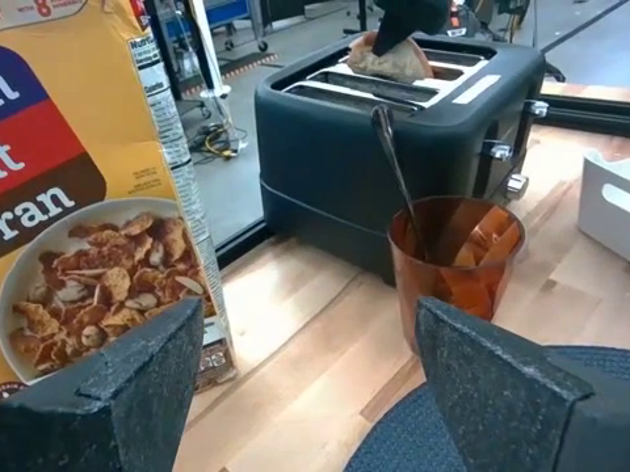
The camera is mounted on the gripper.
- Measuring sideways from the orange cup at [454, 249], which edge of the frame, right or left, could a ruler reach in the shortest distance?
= right
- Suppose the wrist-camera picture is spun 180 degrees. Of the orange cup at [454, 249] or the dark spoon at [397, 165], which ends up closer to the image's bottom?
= the dark spoon
